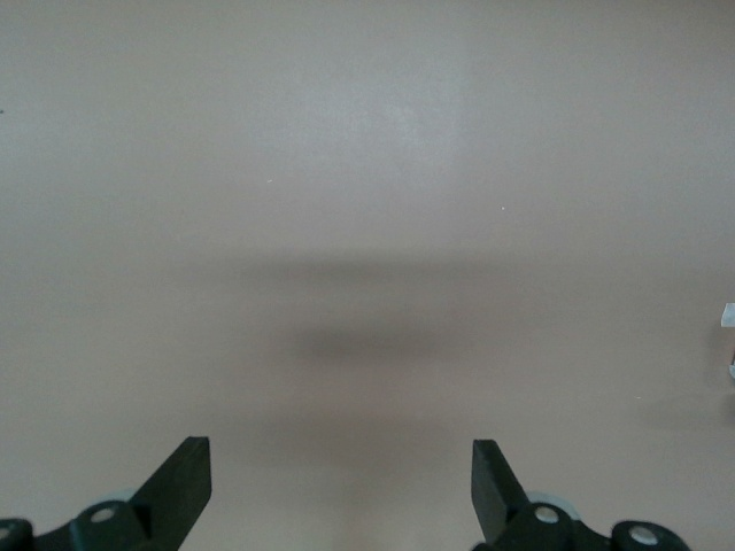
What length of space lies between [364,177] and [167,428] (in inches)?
16.65

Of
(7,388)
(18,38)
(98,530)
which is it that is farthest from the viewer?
(7,388)

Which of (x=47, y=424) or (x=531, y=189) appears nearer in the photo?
(x=531, y=189)

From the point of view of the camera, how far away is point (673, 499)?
0.61 m

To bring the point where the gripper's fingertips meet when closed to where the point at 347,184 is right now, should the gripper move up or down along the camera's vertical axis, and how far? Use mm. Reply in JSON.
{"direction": "up", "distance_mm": 176}

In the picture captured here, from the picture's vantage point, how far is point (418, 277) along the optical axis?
1.793 ft

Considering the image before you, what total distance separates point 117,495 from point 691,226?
0.83 metres

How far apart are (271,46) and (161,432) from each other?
50.7cm

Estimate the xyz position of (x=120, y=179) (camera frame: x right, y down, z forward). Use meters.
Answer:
(-0.299, -0.120, 0.526)

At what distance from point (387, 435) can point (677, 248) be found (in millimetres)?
431

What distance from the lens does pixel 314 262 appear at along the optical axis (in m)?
0.54

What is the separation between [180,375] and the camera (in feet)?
1.90

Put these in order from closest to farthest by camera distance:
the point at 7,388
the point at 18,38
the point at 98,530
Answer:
the point at 98,530 → the point at 18,38 → the point at 7,388

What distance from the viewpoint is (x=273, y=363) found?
57.3 cm

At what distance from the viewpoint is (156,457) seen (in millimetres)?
602

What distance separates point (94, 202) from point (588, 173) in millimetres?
589

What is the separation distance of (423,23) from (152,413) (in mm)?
588

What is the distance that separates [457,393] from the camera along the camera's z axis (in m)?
0.58

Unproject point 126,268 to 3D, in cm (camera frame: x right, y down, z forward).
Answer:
(-30.3, -1.5, 54.9)

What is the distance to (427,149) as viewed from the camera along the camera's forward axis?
515 mm

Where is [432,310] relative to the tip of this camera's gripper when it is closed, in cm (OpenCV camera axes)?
(8.7, -2.5, 39.1)

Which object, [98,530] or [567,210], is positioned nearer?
[98,530]

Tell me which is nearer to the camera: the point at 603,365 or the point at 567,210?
the point at 567,210

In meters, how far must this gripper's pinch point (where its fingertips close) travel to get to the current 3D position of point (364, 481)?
0.49

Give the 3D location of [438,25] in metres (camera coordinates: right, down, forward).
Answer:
(0.074, -0.281, 0.487)

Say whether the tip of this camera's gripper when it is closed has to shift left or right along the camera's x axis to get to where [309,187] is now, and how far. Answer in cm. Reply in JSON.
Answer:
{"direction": "left", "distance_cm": 6.2}

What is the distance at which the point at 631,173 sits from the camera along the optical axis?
518 millimetres
